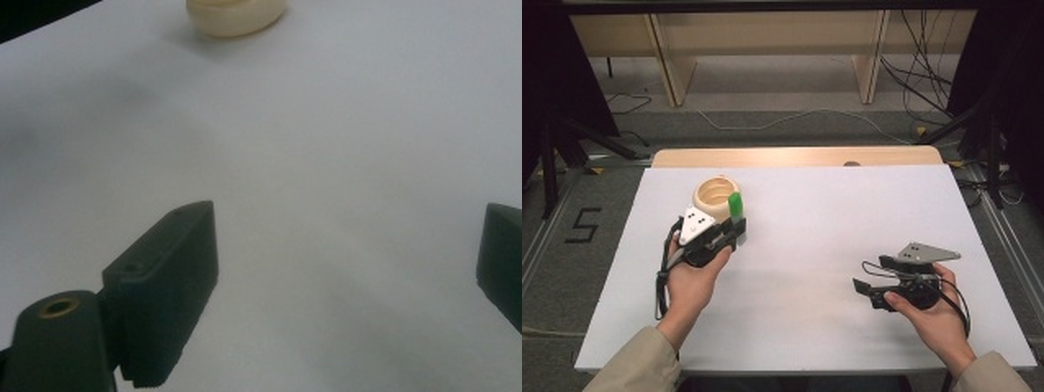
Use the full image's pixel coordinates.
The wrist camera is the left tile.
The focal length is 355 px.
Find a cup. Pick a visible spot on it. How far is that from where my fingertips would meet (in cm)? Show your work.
Where the fingertips would meet: at (342, 223), depth ≈ 11.2 cm
Cup: at (234, 18), depth ≈ 33.0 cm
Forward = object depth − fingertip depth = 33.0 − 11.2 = 21.8 cm
Right of the fingertips ≈ -8.3 cm
Down from the fingertips ≈ -17.5 cm
Total distance = √(forward² + right² + down²) = √(21.8² + (-8.3)² + (-17.5)²) = 29.2 cm
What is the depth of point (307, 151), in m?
0.233
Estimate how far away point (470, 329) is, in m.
0.150
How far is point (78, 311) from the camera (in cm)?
6.1
